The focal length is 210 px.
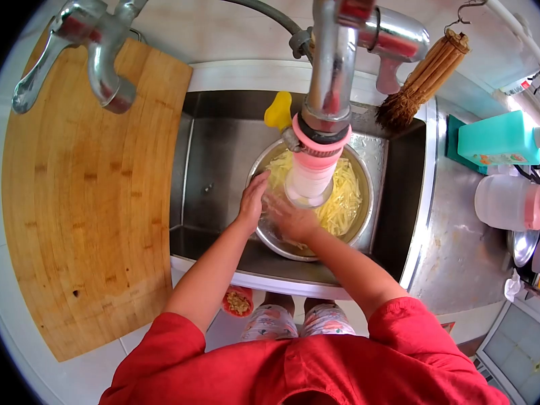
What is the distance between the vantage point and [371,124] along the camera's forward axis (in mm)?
442

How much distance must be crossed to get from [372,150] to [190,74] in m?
0.49

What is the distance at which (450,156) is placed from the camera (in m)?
0.30

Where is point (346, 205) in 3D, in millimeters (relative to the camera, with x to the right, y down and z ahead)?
(188, 8, 488)

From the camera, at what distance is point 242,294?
3.683ft

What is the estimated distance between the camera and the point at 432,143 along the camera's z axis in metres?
0.31

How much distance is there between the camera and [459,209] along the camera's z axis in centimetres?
31.7

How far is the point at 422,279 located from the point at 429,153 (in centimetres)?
27.3

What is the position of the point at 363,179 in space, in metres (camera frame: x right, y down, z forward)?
(0.223, -0.056, 0.459)

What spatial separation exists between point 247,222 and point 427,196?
368 mm

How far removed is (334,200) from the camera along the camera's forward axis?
49.3cm

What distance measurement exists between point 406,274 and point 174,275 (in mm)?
516

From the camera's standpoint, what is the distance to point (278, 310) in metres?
0.61

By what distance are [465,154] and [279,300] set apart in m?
0.77

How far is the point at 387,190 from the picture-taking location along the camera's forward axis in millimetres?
476

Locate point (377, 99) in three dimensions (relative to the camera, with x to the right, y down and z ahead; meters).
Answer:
(0.204, -0.202, 0.327)

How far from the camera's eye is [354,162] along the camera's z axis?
463mm

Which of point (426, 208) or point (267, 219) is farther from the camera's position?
point (267, 219)

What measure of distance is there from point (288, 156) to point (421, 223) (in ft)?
1.13
